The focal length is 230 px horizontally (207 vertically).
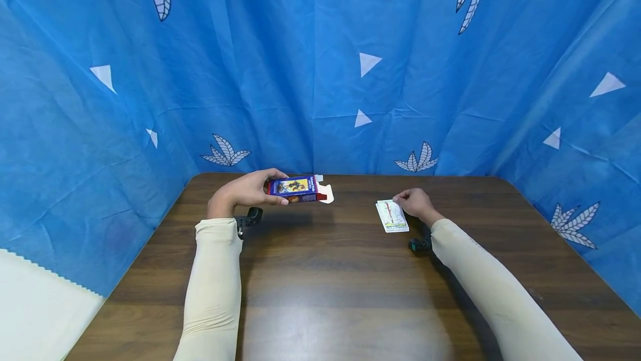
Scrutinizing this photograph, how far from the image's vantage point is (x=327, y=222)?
0.59m

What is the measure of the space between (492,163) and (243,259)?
30.61 inches

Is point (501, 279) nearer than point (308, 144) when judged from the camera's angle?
Yes

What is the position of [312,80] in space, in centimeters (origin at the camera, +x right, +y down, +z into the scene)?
(-1.9, -24.8, 51.4)

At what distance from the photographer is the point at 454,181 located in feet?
2.41

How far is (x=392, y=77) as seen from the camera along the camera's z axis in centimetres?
53.9

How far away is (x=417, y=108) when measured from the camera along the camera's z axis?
0.58m

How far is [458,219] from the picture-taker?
0.59 m

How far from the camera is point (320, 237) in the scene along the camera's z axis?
556 millimetres

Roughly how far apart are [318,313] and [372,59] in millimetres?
585

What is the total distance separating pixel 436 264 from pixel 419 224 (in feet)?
0.35

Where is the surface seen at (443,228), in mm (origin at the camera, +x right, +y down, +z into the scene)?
(245, 106, 460)

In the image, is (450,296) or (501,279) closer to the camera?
(501,279)

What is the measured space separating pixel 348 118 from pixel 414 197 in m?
0.28

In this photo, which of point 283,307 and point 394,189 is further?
point 394,189

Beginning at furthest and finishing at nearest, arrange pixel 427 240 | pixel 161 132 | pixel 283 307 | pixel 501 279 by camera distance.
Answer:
pixel 161 132
pixel 427 240
pixel 283 307
pixel 501 279

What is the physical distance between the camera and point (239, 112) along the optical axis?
1.950ft

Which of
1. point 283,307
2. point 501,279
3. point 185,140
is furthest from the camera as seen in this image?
point 185,140

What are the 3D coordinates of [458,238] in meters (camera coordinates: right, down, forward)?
(0.258, 0.121, 0.433)

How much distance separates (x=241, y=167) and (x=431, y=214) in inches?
21.90

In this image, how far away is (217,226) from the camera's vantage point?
0.38 metres

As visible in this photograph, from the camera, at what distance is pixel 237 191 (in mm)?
411

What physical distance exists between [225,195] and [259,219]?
0.09 metres
